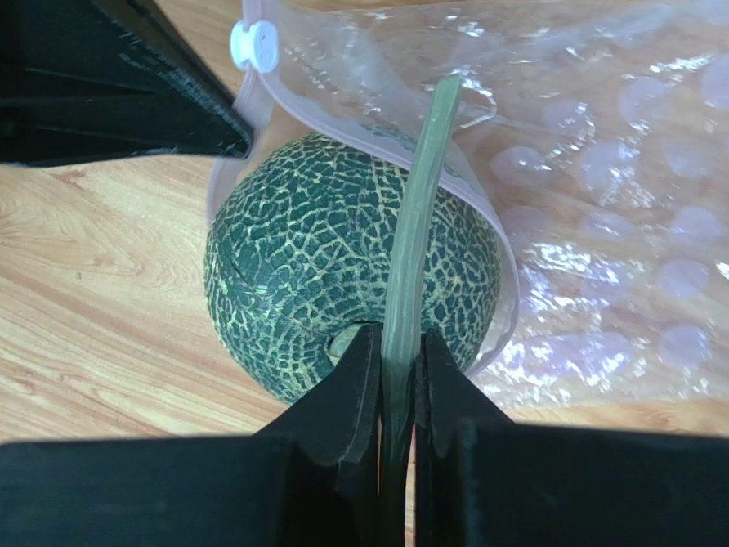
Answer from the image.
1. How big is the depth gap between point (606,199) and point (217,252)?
about 0.090 m
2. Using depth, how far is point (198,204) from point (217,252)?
about 0.145 m
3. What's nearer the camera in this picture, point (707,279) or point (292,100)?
point (292,100)
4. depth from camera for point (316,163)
about 0.182 m
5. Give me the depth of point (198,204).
about 0.320 m
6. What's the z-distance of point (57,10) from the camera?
about 0.143 m
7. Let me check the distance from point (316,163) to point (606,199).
about 0.176 m
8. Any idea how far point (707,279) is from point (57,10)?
about 0.308 m
